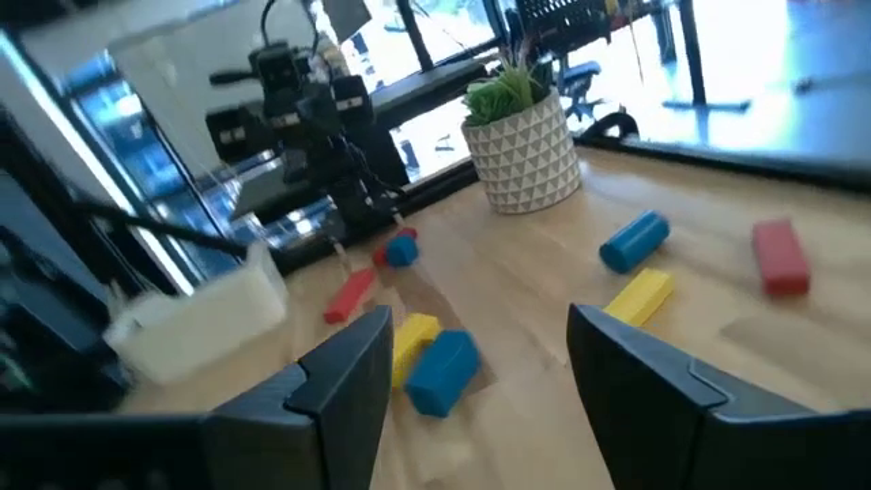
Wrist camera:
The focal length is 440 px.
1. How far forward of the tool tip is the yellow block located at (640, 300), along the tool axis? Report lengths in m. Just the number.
0.197
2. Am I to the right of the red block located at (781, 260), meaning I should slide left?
No
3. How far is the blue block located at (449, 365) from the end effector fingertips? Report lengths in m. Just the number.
0.230
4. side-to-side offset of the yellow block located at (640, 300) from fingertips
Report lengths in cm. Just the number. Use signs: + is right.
13.7
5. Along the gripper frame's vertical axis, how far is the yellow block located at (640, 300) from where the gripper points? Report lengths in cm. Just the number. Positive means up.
-9.7
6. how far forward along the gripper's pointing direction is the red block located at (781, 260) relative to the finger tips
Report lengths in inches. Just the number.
7.4
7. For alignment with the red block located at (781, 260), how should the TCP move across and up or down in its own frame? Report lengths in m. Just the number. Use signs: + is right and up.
[0.227, -0.061]
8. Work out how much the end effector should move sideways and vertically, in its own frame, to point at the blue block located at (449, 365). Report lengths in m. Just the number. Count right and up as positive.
[-0.005, -0.142]
